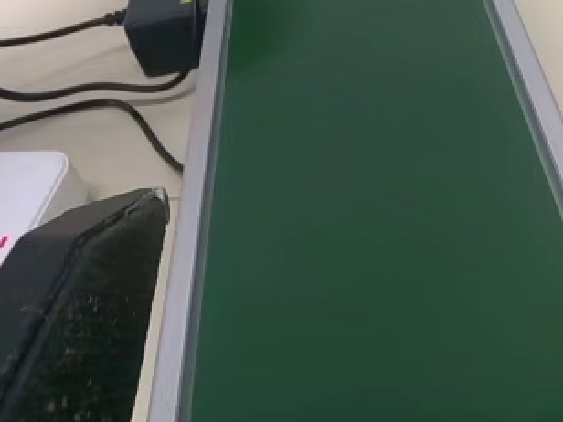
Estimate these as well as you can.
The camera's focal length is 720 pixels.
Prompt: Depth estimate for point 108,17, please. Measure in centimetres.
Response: Depth: 37.1 centimetres.

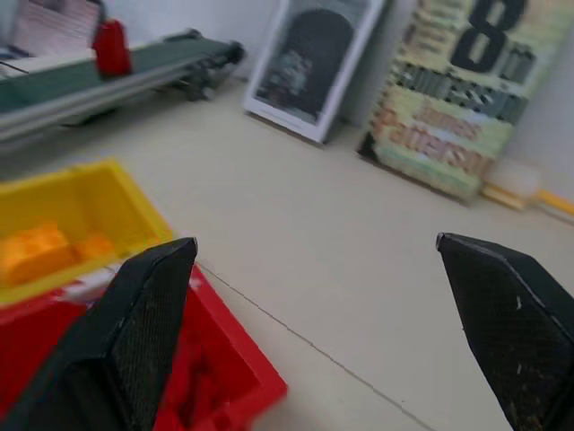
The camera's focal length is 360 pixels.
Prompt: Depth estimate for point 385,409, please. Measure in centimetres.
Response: Depth: 26.0 centimetres.

